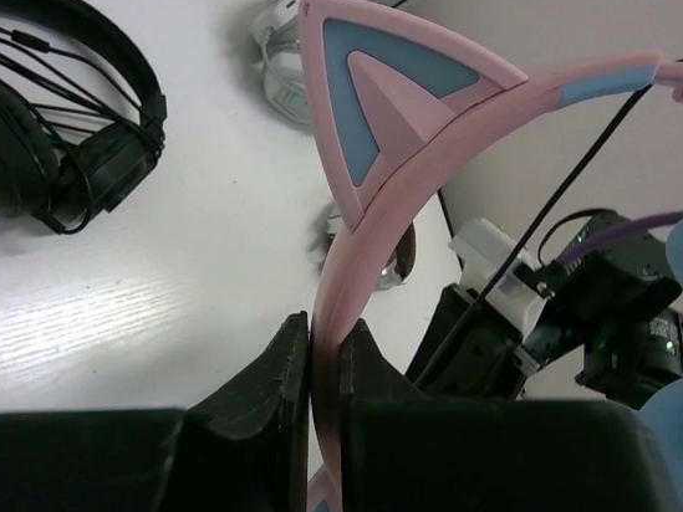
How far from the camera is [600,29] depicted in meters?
0.796

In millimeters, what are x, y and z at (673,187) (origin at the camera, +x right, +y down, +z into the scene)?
(532, -111, 763)

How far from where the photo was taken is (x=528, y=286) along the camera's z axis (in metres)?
0.273

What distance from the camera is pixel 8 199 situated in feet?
1.000

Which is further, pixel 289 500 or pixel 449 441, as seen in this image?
pixel 289 500

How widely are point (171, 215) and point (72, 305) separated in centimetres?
12.0

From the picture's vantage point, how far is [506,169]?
92.6cm

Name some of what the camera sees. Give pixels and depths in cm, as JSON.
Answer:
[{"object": "pink headband", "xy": [372, 175], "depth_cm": 11.2}]

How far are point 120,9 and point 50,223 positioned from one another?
0.252 m

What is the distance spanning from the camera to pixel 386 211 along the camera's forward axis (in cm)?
11.3

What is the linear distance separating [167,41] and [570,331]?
459 mm

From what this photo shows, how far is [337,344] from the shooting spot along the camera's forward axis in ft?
0.389

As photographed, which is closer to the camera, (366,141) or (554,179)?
(366,141)

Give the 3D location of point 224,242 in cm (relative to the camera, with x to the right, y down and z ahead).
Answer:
(-11.6, -1.3, 48.9)

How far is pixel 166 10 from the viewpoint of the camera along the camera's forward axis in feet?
1.646

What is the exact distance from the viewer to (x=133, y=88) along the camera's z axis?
0.428 meters
